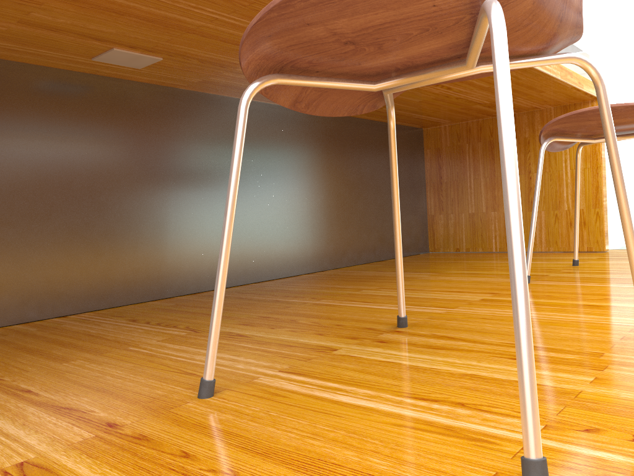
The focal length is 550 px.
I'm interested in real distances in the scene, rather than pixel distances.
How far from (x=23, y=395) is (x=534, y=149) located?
1.99 meters

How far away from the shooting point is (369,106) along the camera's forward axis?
81cm

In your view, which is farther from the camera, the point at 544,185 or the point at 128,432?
the point at 544,185

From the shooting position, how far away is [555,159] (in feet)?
6.89

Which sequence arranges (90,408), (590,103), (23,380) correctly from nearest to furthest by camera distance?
1. (90,408)
2. (23,380)
3. (590,103)

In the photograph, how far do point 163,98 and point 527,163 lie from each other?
56.5 inches

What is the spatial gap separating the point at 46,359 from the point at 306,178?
45.9 inches

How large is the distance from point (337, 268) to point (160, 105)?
86cm

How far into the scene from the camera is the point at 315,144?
1.90 meters

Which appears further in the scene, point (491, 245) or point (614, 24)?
point (614, 24)

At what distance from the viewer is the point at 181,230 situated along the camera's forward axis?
148 centimetres

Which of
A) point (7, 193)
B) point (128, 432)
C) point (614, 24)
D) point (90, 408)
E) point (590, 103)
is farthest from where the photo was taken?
point (614, 24)

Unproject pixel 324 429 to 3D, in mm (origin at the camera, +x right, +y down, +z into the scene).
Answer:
(7, 172, 493)

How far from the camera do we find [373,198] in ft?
7.09

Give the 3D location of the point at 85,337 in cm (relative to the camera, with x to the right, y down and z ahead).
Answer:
(-41, 18, 98)

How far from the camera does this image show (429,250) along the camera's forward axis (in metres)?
2.48

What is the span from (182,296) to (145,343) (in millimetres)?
567

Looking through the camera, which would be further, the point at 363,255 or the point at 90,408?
the point at 363,255

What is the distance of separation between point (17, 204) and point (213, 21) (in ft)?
1.89

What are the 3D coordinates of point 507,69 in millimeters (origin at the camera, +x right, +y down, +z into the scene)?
(143, -126, 412)

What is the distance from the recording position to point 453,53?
1.90 feet

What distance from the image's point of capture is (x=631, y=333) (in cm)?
78

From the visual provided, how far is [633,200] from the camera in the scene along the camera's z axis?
205cm
